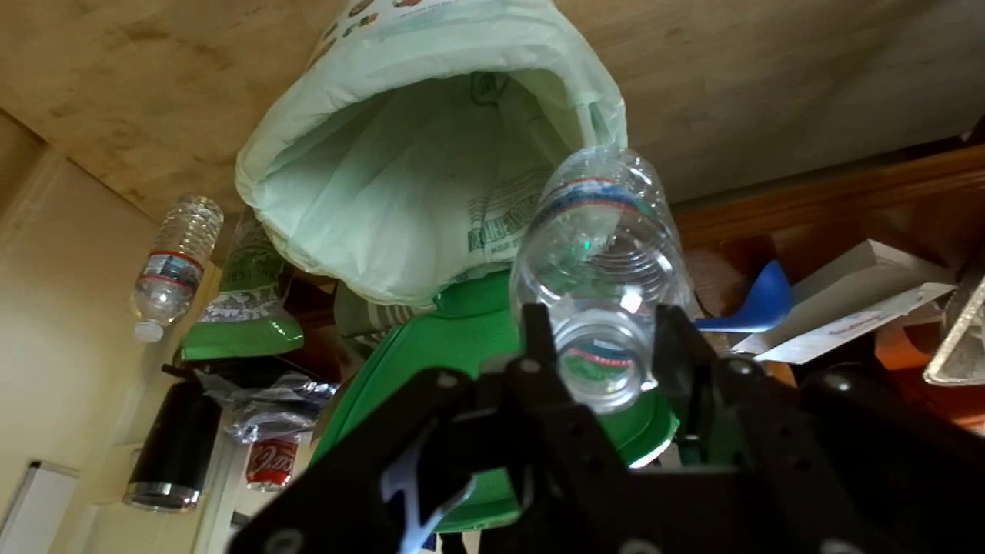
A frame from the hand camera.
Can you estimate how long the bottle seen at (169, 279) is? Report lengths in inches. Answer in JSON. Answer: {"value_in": 8}
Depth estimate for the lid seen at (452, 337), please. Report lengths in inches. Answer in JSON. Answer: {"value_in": 19}
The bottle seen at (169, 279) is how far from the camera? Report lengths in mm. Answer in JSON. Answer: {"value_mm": 653}
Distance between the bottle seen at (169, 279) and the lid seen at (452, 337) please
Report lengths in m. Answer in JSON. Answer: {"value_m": 0.39}
